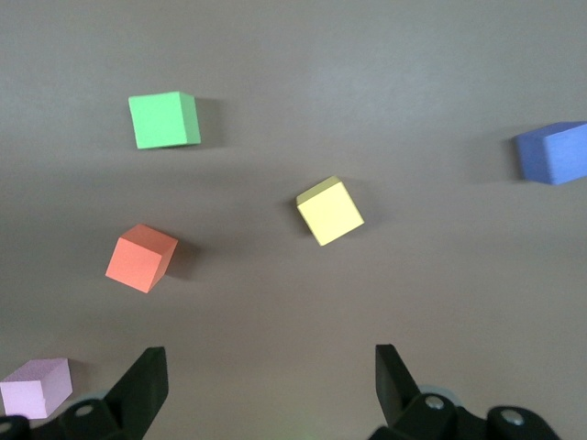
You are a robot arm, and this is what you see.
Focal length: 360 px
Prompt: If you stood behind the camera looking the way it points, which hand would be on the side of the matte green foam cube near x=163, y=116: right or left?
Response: Left

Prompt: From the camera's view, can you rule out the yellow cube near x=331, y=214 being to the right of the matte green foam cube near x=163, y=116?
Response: No

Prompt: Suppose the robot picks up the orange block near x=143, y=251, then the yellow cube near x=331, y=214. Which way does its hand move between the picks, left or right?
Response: Right

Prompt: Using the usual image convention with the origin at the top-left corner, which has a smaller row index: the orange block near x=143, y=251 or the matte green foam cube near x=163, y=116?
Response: The matte green foam cube

